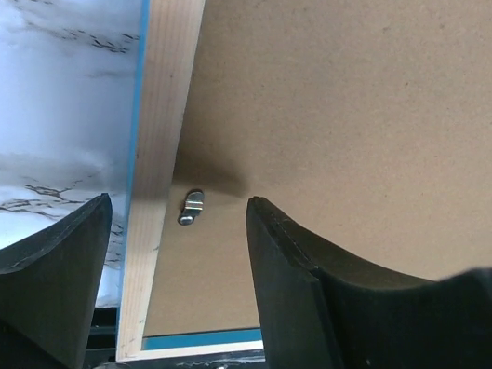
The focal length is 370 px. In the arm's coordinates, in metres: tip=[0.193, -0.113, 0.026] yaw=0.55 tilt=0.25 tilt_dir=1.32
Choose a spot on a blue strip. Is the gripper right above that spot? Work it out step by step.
Blue strip: pixel (180, 341)
Where the gripper would land: (176, 183)
Error right in the picture ≈ -0.003 m
Error up in the picture ≈ -0.164 m
Picture right, in the arm's axes = (cos(yaw), sin(yaw)) = (cos(0.55), sin(0.55)) = (0.853, 0.523)
Picture up, in the arm's axes = (-sin(yaw), cos(yaw)) = (-0.523, 0.853)
Move = error right · picture right + error up · picture up = -0.003 · (0.853, 0.523) + (-0.164) · (-0.523, 0.853) = (0.083, -0.141) m
New position = tip + move = (0.193, -0.113) + (0.083, -0.141) = (0.276, -0.254) m
Distance to move = √(0.083² + (-0.141)²) = 0.164 m
Lined up (within 0.02 m)? 0.164 ≥ 0.02, so no
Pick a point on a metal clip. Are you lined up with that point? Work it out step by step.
Metal clip: pixel (192, 202)
Where the gripper would land: (176, 183)
Error right in the picture ≈ 0.007 m
Error up in the picture ≈ -0.014 m
Picture right, in the arm's axes = (cos(yaw), sin(yaw)) = (cos(0.55), sin(0.55)) = (0.853, 0.523)
Picture up, in the arm's axes = (-sin(yaw), cos(yaw)) = (-0.523, 0.853)
Move = error right · picture right + error up · picture up = 0.007 · (0.853, 0.523) + (-0.014) · (-0.523, 0.853) = (0.013, -0.008) m
New position = tip + move = (0.193, -0.113) + (0.013, -0.008) = (0.206, -0.121) m
Distance to move = √(0.013² + (-0.008)²) = 0.015 m
Lined up (within 0.02 m)? 0.015 < 0.02, so yes
